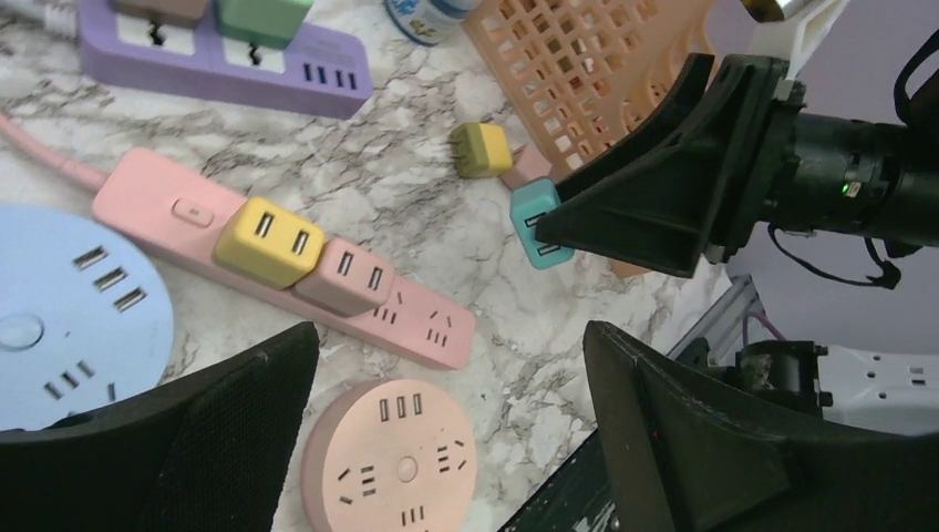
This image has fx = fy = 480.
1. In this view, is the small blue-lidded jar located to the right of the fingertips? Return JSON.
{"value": false}
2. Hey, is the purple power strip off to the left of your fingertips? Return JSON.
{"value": true}
